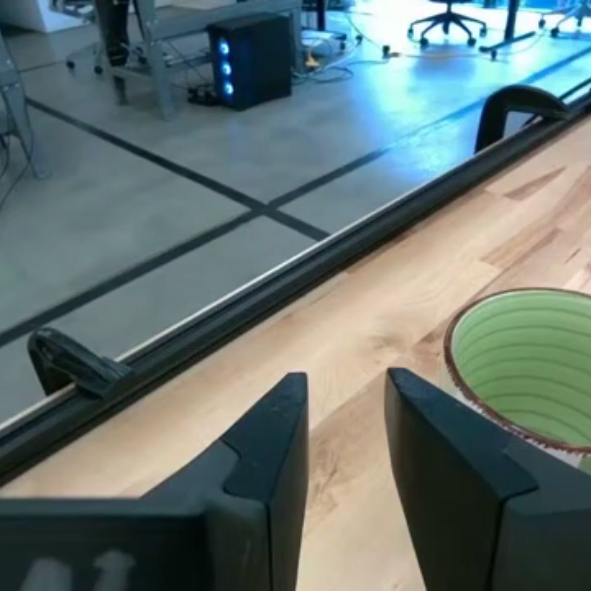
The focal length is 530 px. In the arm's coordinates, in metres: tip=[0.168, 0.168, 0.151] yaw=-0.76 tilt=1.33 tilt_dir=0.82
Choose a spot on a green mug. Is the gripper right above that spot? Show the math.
Green mug: pixel (563, 366)
Where the gripper would land: below the image
Offset right in the image ≈ 0.104 m
Offset up in the image ≈ 0.098 m
Image right, in the arm's axes = (cos(yaw), sin(yaw)) = (cos(-0.76), sin(-0.76)) = (0.725, -0.689)
Image up, in the arm's axes = (-sin(yaw), cos(yaw)) = (0.689, 0.725)
Move = offset right · image right + offset up · image up = 0.104 · (0.725, -0.689) + 0.098 · (0.689, 0.725) = (0.143, -0.001) m
Target = tip + move = (0.168, 0.168) + (0.143, -0.001) = (0.311, 0.167) m
Length of the move = √(0.143² + (-0.001)²) = 0.143 m
Lined up (within 0.02 m)? 0.143 ≥ 0.02, so no
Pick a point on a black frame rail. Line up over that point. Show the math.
Black frame rail: pixel (5, 452)
Where the gripper would land: below the image
Offset right in the image ≈ -0.175 m
Offset up in the image ≈ 0.111 m
Image right, in the arm's axes = (cos(yaw), sin(yaw)) = (cos(-0.76), sin(-0.76)) = (0.725, -0.689)
Image up, in the arm's axes = (-sin(yaw), cos(yaw)) = (0.689, 0.725)
Move = offset right · image right + offset up · image up = -0.175 · (0.725, -0.689) + 0.111 · (0.689, 0.725) = (-0.050, 0.201) m
Target = tip + move = (0.168, 0.168) + (-0.050, 0.201) = (0.118, 0.369) m
Length of the move = √((-0.050)² + 0.201²) = 0.207 m
Lined up before moving (within 0.02 m)? 0.207 ≥ 0.02, so no
